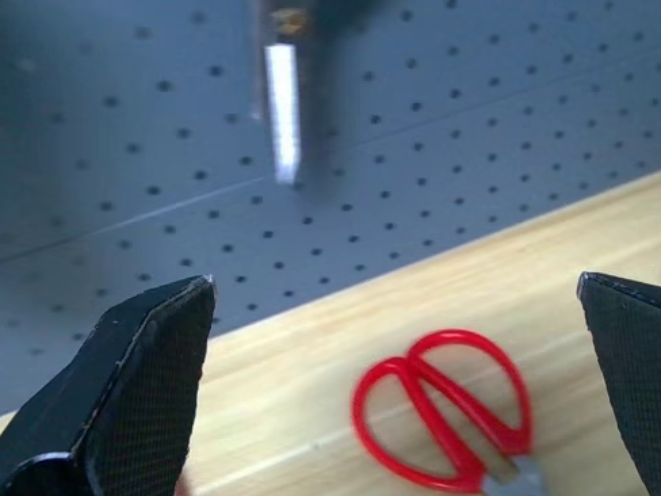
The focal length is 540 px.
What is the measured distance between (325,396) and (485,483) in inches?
3.66

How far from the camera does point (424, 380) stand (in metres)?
0.285

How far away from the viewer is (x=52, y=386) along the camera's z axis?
2.67 inches

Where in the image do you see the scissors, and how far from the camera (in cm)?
(451, 414), 26.8 cm

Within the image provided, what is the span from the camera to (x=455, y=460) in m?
0.244

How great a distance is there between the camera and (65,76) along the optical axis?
0.230m

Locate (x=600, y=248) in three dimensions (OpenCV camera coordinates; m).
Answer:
(0.172, 0.001, 0.336)

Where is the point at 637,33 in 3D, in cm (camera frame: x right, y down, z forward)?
(17.7, -12.4, 30.0)

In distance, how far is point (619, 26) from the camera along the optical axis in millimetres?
293

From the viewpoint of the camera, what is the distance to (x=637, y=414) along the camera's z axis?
0.083 m

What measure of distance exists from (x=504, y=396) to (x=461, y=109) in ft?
0.513

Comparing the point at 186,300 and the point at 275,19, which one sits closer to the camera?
the point at 186,300

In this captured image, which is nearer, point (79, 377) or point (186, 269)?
point (79, 377)

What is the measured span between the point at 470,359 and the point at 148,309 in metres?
0.240

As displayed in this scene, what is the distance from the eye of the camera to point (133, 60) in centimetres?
23.4

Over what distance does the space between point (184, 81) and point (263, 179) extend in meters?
0.065

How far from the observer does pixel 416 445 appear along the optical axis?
0.850ft

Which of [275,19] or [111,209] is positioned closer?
[275,19]
